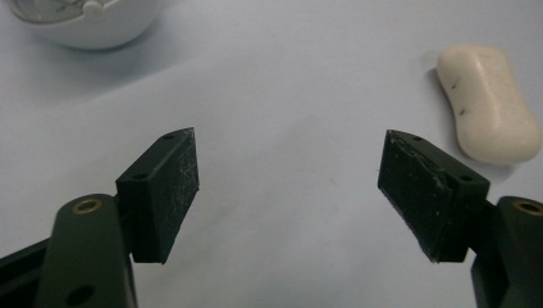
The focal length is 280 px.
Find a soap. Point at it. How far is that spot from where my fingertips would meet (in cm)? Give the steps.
Where the fingertips would meet: at (283, 142), depth ≈ 10.8 cm
Soap: at (489, 102), depth ≈ 17.8 cm
Forward = object depth − fingertip depth = 17.8 − 10.8 = 7.0 cm
Right of the fingertips ≈ 13.6 cm
Down from the fingertips ≈ -2.9 cm
Straight-line distance = √(forward² + right² + down²) = √(7.0² + 13.6² + (-2.9)²) = 15.6 cm
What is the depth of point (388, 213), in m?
0.17
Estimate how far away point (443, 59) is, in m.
0.20
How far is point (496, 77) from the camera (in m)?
0.19
